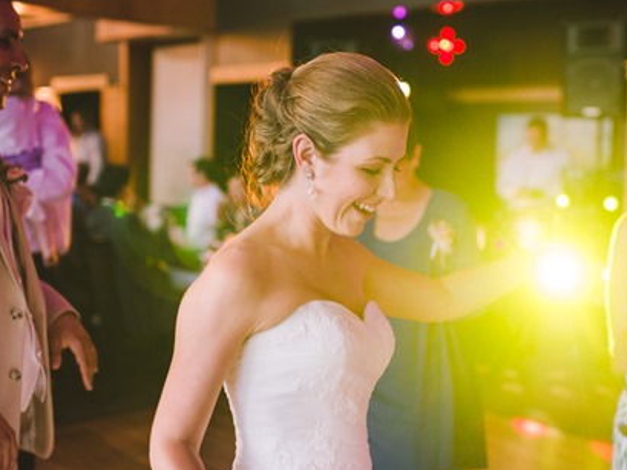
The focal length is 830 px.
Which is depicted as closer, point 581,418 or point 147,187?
point 581,418

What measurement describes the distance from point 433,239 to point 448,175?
23.2ft

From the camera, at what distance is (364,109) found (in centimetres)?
150

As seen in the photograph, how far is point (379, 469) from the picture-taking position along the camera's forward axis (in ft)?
9.11

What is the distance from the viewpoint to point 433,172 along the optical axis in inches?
370

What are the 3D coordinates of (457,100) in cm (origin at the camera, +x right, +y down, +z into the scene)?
(167, -156, 955)

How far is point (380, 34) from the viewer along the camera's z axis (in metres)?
8.05

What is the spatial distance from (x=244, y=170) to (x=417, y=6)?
5.95m

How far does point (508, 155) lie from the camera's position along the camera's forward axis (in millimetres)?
8787

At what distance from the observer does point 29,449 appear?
212 centimetres

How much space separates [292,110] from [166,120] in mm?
9249

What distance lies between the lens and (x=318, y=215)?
1595 mm

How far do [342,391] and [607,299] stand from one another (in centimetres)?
108

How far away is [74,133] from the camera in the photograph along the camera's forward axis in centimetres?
1049

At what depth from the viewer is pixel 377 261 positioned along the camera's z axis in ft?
6.17

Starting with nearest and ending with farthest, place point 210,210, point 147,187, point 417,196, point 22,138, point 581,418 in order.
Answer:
point 417,196
point 22,138
point 581,418
point 210,210
point 147,187

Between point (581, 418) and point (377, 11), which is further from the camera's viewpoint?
point (377, 11)

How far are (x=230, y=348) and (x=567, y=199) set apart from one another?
5.89m

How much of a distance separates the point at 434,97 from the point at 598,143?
2414 millimetres

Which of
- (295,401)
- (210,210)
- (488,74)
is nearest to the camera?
(295,401)

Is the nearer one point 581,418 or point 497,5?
point 581,418

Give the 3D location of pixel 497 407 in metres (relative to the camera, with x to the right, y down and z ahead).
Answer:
(1.20, 1.13, 5.34)

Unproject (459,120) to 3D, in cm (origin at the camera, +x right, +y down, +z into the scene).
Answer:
(169, -133, 957)
